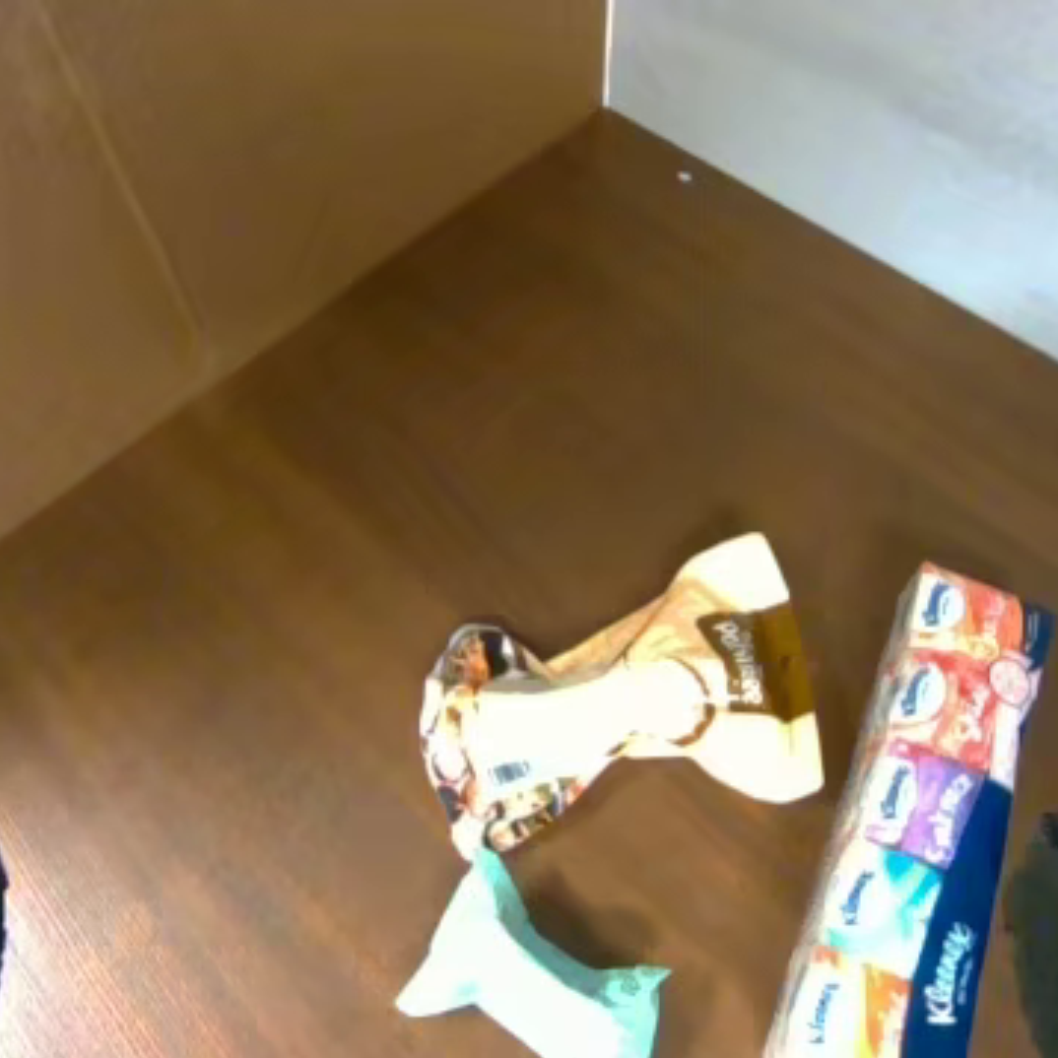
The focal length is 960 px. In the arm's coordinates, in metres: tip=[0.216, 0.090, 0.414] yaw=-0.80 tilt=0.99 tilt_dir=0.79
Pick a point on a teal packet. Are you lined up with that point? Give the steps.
Teal packet: at (577, 1009)
Going straight down, the gripper lands at: (555, 1055)
Error right in the image ≈ 0.010 m
Error up in the image ≈ 0.017 m
Image right, in the arm's axes = (cos(yaw), sin(yaw)) = (cos(-0.80), sin(-0.80)) = (0.697, -0.717)
Image up, in the arm's axes = (-sin(yaw), cos(yaw)) = (0.717, 0.697)
Move = error right × image right + error up × image up = 0.010 × (0.697, -0.717) + 0.017 × (0.717, 0.697) = (0.019, 0.005) m
Goal = tip + move = (0.216, 0.090) + (0.019, 0.005) = (0.235, 0.095) m
Distance to move = √(0.019² + 0.005²) = 0.01965 m
Lined up (within 0.02 m)? 0.01965 < 0.02, so yes
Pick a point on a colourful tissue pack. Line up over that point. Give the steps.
Colourful tissue pack: at (891, 947)
Going straight down, the gripper lands at: (555, 1055)
Error right in the image ≈ 0.151 m
Error up in the image ≈ 0.043 m
Image right, in the arm's axes = (cos(yaw), sin(yaw)) = (cos(-0.80), sin(-0.80)) = (0.697, -0.717)
Image up, in the arm's axes = (-sin(yaw), cos(yaw)) = (0.717, 0.697)
Move = error right × image right + error up × image up = 0.151 × (0.697, -0.717) + 0.043 × (0.717, 0.697) = (0.136, -0.078) m
Goal = tip + move = (0.216, 0.090) + (0.136, -0.078) = (0.352, 0.012) m
Distance to move = √(0.136² + (-0.078)²) = 0.157 m
Already lined up (within 0.02 m)? 0.157 ≥ 0.02, so no
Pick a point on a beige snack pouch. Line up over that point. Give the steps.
Beige snack pouch: at (681, 684)
Going straight down, the gripper lands at: (555, 1055)
Error right in the image ≈ 0.067 m
Error up in the image ≈ 0.176 m
Image right, in the arm's axes = (cos(yaw), sin(yaw)) = (cos(-0.80), sin(-0.80)) = (0.697, -0.717)
Image up, in the arm's axes = (-sin(yaw), cos(yaw)) = (0.717, 0.697)
Move = error right × image right + error up × image up = 0.067 × (0.697, -0.717) + 0.176 × (0.717, 0.697) = (0.173, 0.075) m
Goal = tip + move = (0.216, 0.090) + (0.173, 0.075) = (0.389, 0.165) m
Distance to move = √(0.173² + 0.075²) = 0.189 m
Already lined up (within 0.02 m)? 0.189 ≥ 0.02, so no
